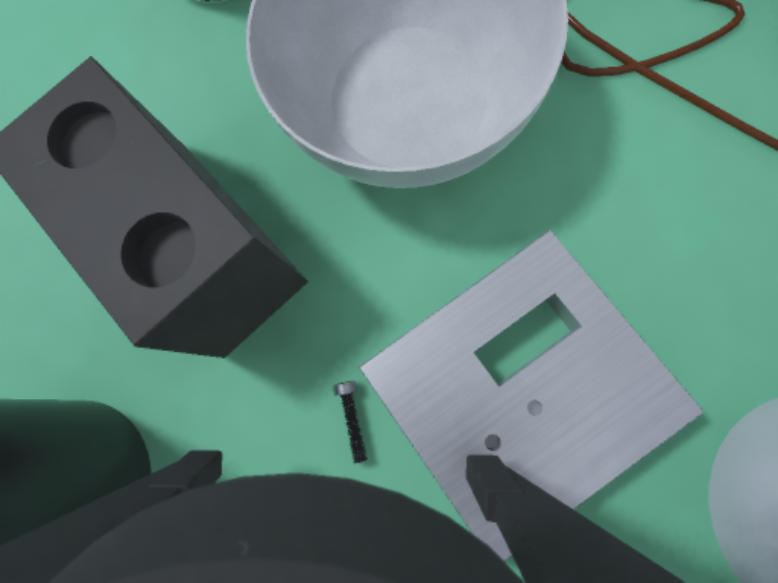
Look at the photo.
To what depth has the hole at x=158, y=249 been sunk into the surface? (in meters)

0.01

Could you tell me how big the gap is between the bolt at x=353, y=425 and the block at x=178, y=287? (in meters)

0.04

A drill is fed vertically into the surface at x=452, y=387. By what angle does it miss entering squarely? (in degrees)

0

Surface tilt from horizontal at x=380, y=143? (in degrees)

0

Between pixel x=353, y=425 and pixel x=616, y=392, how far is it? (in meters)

0.10

